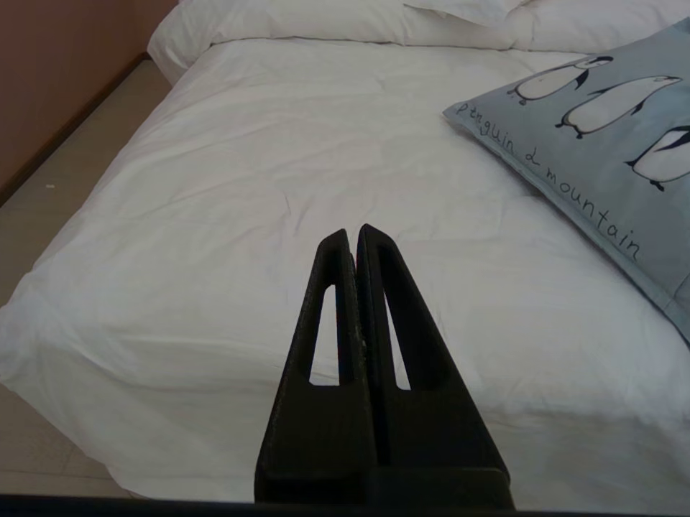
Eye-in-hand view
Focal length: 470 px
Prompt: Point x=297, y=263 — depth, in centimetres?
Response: 47.8 centimetres

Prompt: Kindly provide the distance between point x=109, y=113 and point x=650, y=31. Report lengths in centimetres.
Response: 180.5 centimetres

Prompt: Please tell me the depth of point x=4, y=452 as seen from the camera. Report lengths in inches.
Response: 34.3 inches

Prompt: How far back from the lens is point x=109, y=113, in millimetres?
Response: 1838 millimetres

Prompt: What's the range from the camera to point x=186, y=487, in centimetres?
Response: 51.8 centimetres

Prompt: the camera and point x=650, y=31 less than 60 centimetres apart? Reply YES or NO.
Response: NO

